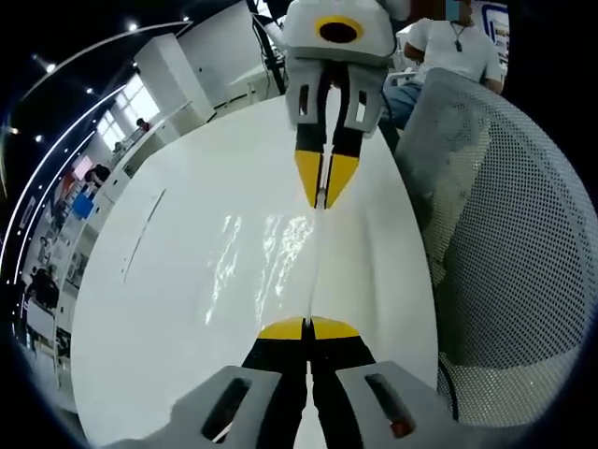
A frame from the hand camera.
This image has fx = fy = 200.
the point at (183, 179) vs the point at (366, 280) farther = point at (183, 179)
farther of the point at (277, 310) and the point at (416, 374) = point at (277, 310)
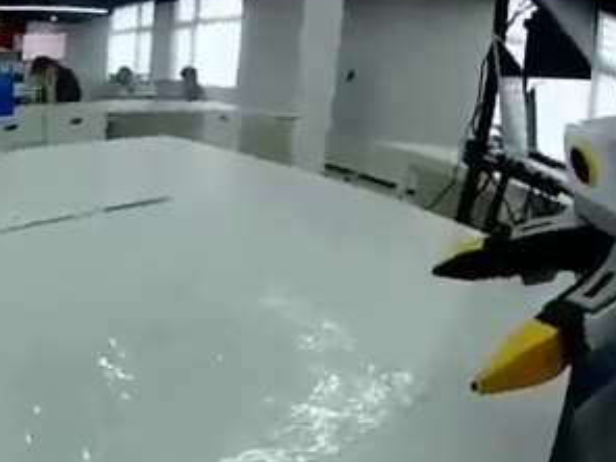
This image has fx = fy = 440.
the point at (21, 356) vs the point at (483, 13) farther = point at (483, 13)
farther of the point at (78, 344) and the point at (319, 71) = point at (319, 71)
